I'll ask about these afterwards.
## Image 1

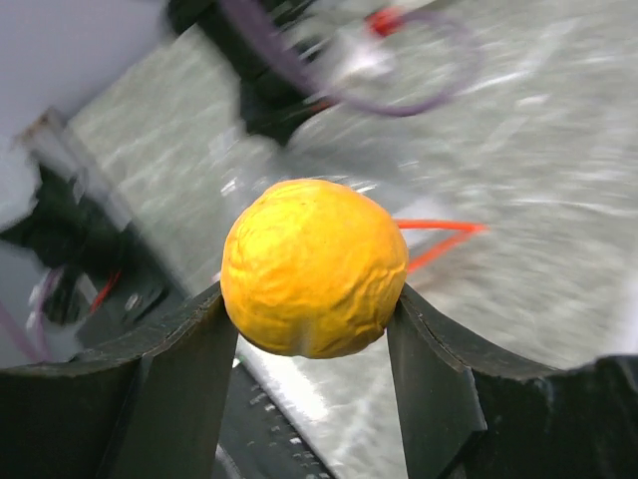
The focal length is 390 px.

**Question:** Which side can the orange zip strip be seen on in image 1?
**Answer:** right

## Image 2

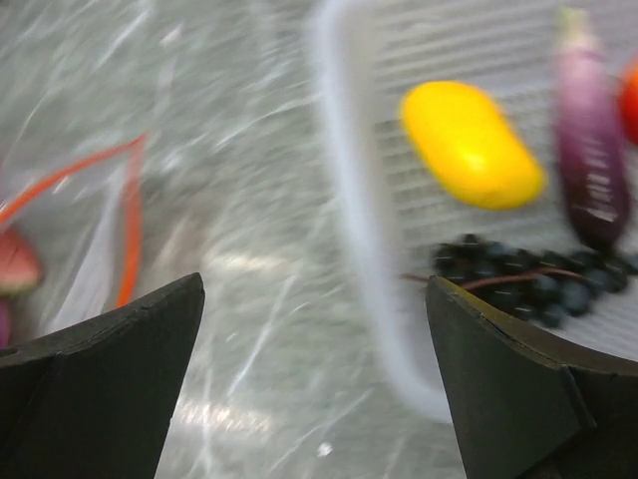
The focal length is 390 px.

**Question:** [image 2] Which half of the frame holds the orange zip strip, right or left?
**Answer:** left

